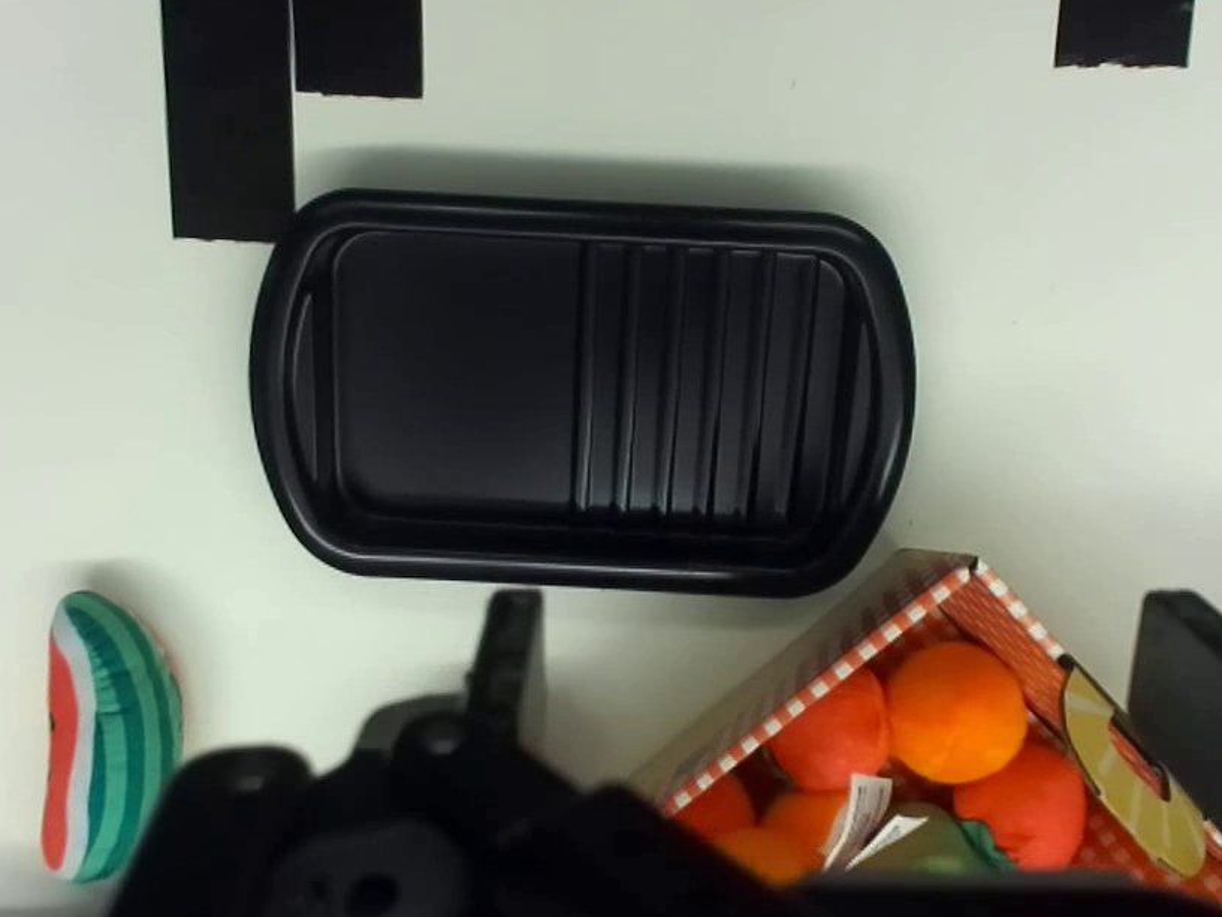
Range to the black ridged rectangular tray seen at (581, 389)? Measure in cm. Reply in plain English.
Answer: The camera sees the black ridged rectangular tray seen at (581, 389) at a depth of 44.6 cm.
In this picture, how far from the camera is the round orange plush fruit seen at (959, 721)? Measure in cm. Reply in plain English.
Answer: Seen from the camera, the round orange plush fruit seen at (959, 721) lies at a depth of 43.0 cm.
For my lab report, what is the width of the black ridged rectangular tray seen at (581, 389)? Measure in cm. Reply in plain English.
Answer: For the black ridged rectangular tray seen at (581, 389), the width is 15.0 cm.
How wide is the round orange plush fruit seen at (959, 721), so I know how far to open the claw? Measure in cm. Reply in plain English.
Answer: Measured across, the round orange plush fruit seen at (959, 721) comes to 5.4 cm.
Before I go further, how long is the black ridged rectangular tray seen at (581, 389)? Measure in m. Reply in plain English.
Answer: The length of the black ridged rectangular tray seen at (581, 389) is about 0.258 m.
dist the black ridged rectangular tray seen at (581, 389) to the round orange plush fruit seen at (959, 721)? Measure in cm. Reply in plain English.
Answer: A straight line from the black ridged rectangular tray seen at (581, 389) to the round orange plush fruit seen at (959, 721) would be 19.9 cm long.
